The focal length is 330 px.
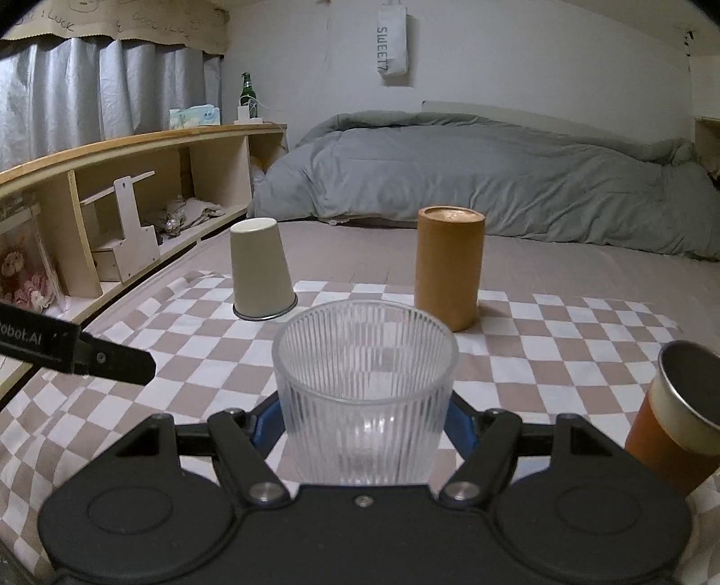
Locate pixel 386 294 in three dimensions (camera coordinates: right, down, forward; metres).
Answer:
(0.025, -0.022, 0.423)

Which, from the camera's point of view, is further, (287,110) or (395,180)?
(287,110)

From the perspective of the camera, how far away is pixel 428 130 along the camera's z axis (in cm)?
104.4

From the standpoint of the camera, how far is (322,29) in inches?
39.28

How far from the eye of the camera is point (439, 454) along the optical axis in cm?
21.6

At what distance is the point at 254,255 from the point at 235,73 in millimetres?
1340

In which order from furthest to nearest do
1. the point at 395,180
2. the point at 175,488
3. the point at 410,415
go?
the point at 395,180 > the point at 410,415 > the point at 175,488

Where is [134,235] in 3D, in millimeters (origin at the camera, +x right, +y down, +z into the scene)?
(-480, -158, 558)

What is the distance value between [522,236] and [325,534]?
1014 millimetres

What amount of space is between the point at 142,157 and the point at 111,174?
0.523ft

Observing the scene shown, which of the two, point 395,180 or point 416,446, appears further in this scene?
point 395,180

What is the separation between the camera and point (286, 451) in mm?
221

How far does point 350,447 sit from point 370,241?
2.599ft

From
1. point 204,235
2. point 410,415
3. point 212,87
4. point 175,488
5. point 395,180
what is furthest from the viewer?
point 212,87

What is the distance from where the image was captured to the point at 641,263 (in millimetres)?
733

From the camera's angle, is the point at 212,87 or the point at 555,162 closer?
the point at 555,162

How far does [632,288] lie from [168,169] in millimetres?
1402

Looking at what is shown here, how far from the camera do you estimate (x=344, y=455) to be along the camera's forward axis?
0.102 m

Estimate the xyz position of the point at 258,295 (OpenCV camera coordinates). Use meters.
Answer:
(-0.126, -0.019, 0.375)

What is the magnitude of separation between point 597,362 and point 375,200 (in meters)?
0.766

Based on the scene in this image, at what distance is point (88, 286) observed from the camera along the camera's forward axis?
1.547 ft

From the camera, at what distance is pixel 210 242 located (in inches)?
31.19

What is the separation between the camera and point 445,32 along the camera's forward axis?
0.949 meters
